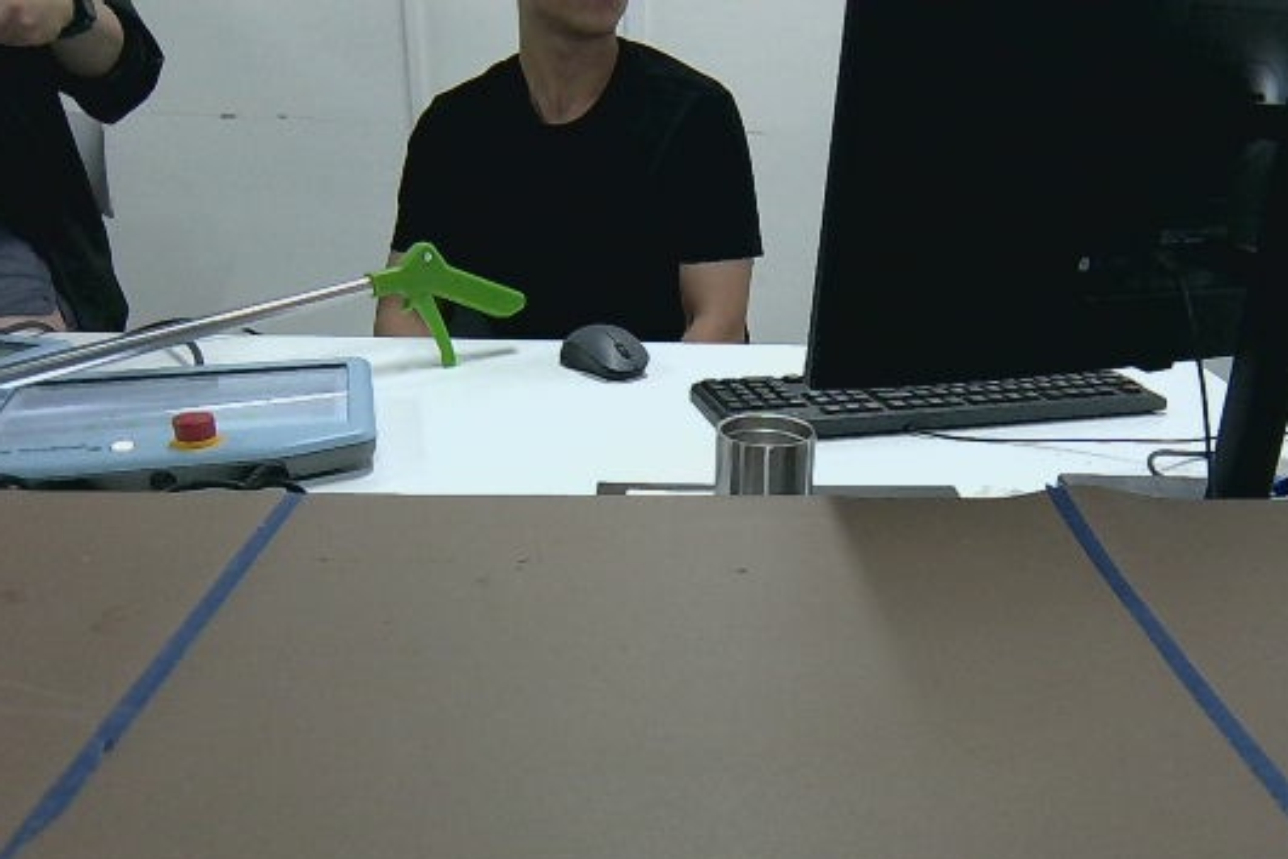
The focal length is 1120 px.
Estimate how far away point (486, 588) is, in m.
0.49
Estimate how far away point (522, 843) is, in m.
0.34
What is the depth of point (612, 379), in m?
1.11
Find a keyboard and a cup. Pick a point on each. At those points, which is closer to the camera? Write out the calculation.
Keyboard: at (845, 418), depth ~ 99.0 cm
Cup: at (765, 447), depth ~ 62.3 cm
Comparison: 62.3 < 99.0
Answer: cup
